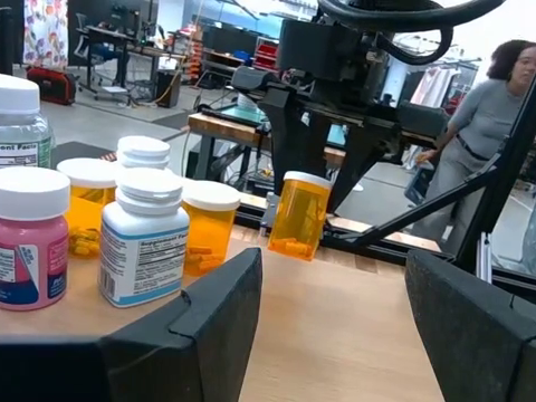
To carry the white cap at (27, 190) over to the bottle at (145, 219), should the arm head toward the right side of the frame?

yes

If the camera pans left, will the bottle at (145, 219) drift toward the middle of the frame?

yes

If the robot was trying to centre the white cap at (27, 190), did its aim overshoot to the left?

no

